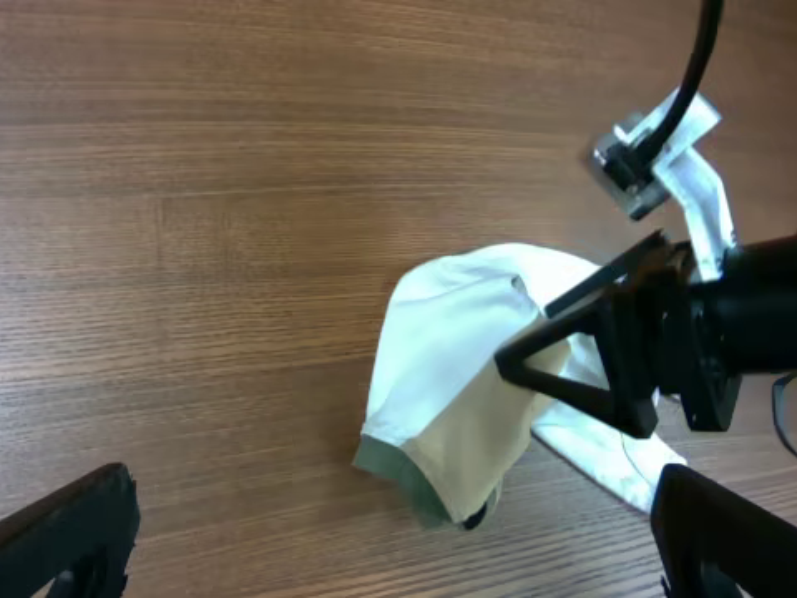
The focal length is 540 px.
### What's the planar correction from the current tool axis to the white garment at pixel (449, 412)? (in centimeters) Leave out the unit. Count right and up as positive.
(+3, -12)

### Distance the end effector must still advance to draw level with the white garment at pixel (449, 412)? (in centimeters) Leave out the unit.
17

